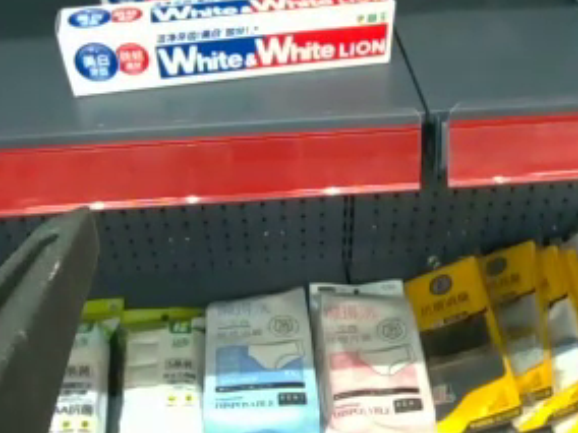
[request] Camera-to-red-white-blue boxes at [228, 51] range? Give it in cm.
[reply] 42.4
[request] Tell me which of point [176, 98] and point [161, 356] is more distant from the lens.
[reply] point [161, 356]
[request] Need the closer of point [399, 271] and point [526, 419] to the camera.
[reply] point [526, 419]
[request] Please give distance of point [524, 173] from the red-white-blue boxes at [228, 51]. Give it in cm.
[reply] 19.6
